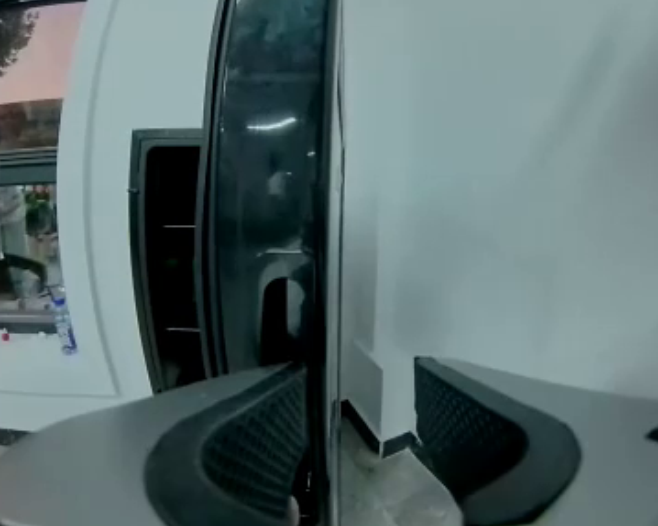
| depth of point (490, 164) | 54.4 cm |
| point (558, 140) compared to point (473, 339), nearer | Point (558, 140) |
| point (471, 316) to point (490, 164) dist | 38.4 cm |
